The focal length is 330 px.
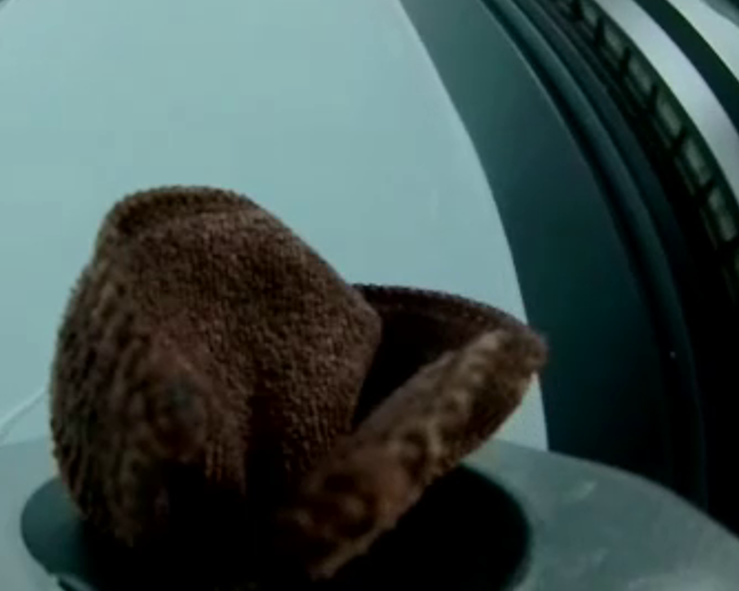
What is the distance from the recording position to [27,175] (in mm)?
109

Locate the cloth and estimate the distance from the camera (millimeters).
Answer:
(233, 381), 77 millimeters

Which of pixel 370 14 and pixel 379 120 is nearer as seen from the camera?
pixel 379 120

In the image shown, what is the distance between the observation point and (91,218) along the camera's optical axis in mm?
114

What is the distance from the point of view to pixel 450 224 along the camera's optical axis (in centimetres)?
14.7

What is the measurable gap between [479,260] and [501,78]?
78mm

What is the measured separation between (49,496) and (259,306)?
2.86 inches

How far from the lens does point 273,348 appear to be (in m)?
0.079

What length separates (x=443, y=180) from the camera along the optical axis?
0.153 metres

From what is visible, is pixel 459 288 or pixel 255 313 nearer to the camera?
pixel 255 313

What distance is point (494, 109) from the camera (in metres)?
0.137

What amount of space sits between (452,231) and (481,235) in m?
0.013

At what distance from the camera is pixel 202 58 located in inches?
5.87

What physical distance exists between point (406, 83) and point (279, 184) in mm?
98

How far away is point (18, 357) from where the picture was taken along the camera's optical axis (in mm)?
92

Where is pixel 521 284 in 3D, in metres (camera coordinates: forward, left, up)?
(0.144, -0.064, 0.003)

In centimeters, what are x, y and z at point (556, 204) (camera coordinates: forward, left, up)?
(11.7, -6.9, 3.0)

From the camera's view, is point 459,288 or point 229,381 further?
point 459,288
